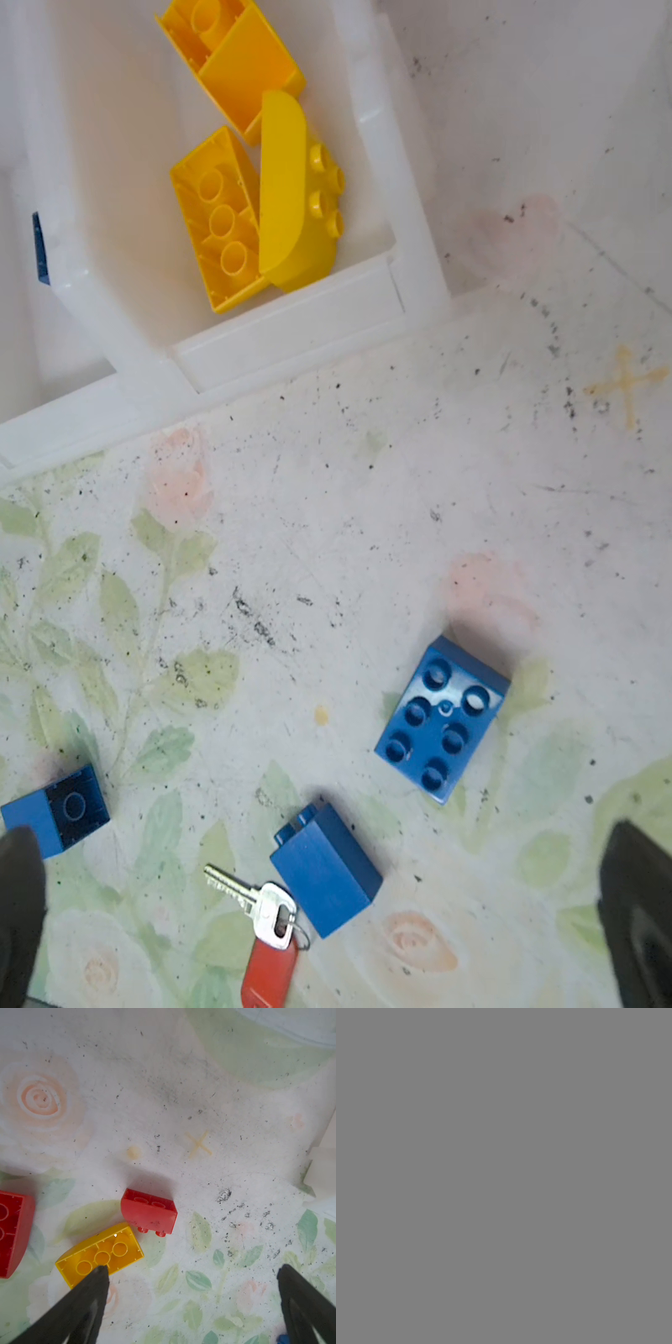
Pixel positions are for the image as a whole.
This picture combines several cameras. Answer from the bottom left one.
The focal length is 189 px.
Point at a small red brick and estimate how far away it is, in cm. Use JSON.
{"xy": [149, 1212], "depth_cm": 15.5}
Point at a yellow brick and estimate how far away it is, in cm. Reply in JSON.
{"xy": [100, 1254], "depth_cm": 16.2}
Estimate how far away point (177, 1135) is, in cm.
18.3
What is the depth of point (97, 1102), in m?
0.163
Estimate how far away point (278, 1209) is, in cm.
22.1
